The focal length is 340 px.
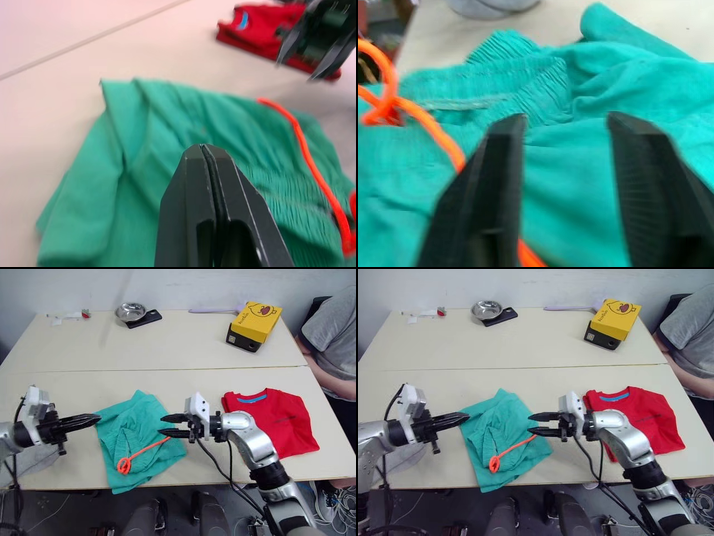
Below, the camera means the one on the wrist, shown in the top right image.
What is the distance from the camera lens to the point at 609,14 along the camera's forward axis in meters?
0.260

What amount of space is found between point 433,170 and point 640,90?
4.45 inches

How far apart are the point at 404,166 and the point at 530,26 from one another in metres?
0.231

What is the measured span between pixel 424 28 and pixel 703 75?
30.0 cm

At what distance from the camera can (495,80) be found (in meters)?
0.208

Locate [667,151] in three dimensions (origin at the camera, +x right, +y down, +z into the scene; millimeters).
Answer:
(28, 4, 72)

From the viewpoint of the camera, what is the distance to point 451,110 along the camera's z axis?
0.647 feet

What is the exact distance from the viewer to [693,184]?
6.6 centimetres

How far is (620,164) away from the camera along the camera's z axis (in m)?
0.089

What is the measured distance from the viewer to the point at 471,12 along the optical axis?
15.04 inches

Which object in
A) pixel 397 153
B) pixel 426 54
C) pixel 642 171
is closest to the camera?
pixel 642 171

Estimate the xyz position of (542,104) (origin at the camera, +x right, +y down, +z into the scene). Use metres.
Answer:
(0.004, -0.017, 0.197)

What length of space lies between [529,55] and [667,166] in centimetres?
16.1

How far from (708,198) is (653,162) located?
0.040ft

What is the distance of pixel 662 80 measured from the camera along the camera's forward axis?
179 millimetres

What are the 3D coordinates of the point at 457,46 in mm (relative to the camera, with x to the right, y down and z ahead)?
(-77, -86, 337)

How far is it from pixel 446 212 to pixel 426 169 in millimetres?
105

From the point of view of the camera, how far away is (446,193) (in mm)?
70

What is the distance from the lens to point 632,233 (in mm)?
78

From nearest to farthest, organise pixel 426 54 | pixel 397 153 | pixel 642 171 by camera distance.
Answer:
pixel 642 171
pixel 397 153
pixel 426 54

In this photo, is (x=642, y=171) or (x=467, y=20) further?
(x=467, y=20)

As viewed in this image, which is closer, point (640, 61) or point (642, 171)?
point (642, 171)

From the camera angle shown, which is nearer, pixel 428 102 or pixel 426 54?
pixel 428 102
